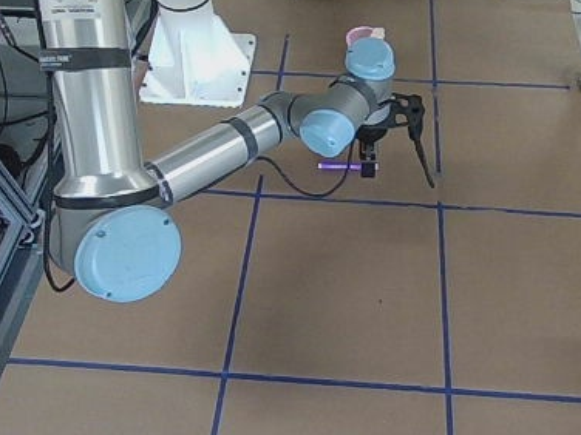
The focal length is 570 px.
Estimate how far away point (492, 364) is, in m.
1.034
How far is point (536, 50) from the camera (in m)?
1.538
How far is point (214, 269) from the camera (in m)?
1.150
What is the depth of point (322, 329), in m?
1.069
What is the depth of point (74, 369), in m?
1.030
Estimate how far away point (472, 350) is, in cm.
105.3
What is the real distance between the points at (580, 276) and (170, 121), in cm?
98.6
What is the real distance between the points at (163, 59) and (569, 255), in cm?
107.8
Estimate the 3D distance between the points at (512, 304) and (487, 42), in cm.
79.8
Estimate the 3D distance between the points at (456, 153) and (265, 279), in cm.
53.7
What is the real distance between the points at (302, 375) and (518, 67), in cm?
99.3
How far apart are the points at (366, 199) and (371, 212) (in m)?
0.036
